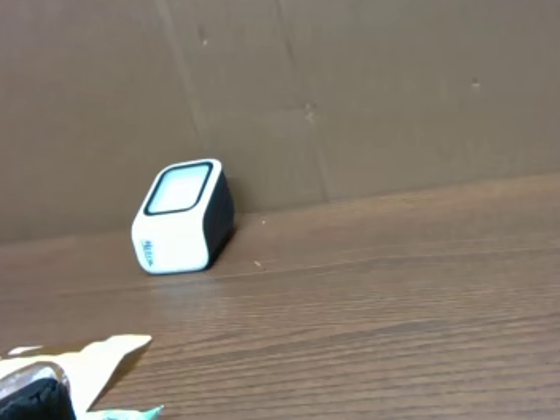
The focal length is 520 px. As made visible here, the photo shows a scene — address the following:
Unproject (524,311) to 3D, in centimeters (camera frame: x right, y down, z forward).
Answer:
(18.4, 7.6, 37.2)

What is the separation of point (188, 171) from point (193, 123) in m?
0.076

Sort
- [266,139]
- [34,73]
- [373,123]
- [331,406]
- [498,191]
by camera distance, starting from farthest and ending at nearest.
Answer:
[34,73], [266,139], [373,123], [498,191], [331,406]

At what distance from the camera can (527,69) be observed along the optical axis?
0.533 m

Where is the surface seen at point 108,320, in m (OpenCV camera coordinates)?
(-0.170, 0.111, 0.533)

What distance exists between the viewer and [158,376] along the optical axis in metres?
0.427

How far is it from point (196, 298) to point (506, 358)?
12.02 inches

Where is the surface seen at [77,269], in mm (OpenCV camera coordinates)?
(-255, 76, 677)

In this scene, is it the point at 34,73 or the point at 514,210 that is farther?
the point at 34,73

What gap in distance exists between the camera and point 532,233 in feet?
1.523

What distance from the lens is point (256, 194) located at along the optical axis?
69.8 cm

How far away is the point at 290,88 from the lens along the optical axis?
61.9 centimetres

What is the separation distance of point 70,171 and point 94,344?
1.188 ft

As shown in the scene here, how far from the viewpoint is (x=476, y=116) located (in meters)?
0.571

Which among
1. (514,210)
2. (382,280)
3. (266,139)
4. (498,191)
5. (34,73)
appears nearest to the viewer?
(382,280)

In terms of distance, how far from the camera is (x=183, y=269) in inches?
23.03

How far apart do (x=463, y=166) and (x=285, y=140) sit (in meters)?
0.220

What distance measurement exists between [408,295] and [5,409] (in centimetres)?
38.6

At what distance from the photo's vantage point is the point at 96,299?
23.09 inches

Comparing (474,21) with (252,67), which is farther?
(252,67)

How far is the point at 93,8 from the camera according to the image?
2.112 ft

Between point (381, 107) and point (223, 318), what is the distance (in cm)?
30.2
